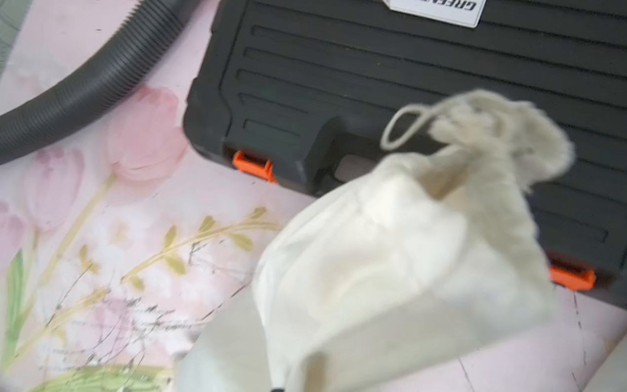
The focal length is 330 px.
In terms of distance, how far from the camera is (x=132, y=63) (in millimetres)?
344

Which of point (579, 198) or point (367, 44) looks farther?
point (367, 44)

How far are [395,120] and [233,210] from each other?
0.592 feet

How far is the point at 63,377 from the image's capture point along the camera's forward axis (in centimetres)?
34.5

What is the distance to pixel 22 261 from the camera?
0.376 m

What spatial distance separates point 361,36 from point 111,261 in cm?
33.1

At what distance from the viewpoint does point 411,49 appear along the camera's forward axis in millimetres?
245

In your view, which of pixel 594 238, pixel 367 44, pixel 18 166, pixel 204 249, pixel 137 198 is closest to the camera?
pixel 594 238

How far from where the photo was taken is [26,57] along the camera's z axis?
0.416 meters

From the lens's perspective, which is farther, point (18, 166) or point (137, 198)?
point (18, 166)

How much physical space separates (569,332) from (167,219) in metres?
0.374

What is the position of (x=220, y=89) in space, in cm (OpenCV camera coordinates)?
(-7.7, -8.0, 26.9)

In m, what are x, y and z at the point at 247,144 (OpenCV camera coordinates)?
(-0.052, -0.036, 0.256)

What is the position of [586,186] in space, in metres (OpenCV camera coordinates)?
(0.162, -0.005, 0.213)

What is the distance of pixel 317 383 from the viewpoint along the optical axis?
8.7 centimetres

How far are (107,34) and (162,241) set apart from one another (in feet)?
0.815

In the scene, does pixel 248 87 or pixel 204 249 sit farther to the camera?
pixel 204 249

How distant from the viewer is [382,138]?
244 mm

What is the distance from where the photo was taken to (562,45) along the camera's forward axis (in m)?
0.229

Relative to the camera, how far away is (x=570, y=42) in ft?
0.748

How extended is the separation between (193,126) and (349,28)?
0.141 metres

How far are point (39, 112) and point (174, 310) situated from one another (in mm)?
252

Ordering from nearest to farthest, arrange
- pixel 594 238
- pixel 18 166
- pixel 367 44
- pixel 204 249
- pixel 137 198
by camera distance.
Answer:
pixel 594 238 < pixel 367 44 < pixel 204 249 < pixel 137 198 < pixel 18 166
